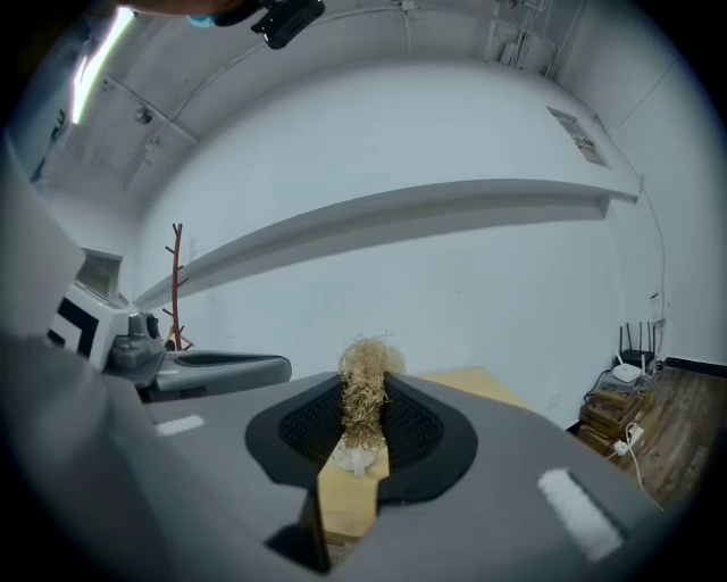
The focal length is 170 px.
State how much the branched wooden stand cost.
Can't tell from the photo

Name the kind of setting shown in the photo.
An indoor room with plain white walls

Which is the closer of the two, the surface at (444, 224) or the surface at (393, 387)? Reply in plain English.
Going with the surface at (393, 387).

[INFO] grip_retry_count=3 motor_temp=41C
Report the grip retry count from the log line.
3 retries

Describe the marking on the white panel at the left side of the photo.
A black angular, chevron-like shape

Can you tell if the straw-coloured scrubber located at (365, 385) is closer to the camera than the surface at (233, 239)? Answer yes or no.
Yes

